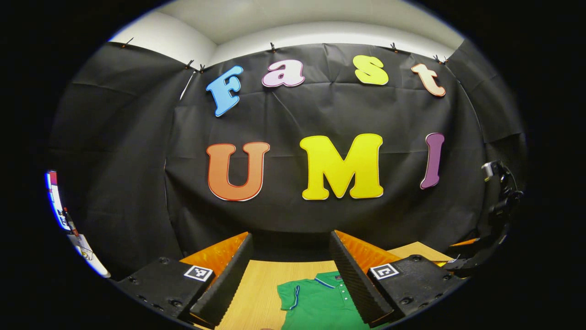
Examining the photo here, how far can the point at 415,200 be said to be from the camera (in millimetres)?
499

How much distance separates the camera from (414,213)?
0.497 metres
